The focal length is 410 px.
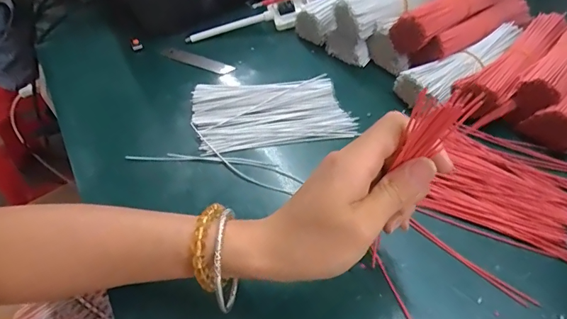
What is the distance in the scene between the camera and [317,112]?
40.6cm

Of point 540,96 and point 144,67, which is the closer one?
point 540,96

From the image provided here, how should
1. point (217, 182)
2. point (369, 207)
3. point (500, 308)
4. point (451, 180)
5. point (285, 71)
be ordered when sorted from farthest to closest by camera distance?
1. point (285, 71)
2. point (217, 182)
3. point (451, 180)
4. point (500, 308)
5. point (369, 207)

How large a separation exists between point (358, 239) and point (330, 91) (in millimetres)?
226

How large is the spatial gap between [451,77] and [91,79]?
42.5 centimetres

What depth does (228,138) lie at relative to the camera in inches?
15.74

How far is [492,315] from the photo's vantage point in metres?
0.270

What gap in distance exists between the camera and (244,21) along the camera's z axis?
513 mm

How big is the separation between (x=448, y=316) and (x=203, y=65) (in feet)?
1.189

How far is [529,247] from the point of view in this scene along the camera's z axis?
0.297 m

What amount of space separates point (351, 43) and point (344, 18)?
0.089ft

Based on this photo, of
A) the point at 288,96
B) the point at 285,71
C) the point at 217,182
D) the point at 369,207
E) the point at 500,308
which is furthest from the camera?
the point at 285,71

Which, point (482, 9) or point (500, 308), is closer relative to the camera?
point (500, 308)

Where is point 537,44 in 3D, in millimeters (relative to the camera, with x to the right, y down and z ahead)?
(242, -110, 395)

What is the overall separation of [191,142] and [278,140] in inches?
3.35

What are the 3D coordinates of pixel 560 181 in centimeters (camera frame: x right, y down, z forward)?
(22.2, 1.7, 33.2)

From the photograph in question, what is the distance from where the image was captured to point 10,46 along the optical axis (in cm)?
94.8

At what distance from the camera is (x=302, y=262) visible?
0.755 feet

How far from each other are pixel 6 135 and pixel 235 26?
37.80 inches

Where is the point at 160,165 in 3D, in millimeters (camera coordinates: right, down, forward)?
(-115, 6, 386)

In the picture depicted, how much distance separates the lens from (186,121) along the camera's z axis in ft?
1.379

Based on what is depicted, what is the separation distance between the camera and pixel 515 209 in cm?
31.1

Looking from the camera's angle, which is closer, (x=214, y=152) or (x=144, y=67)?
(x=214, y=152)
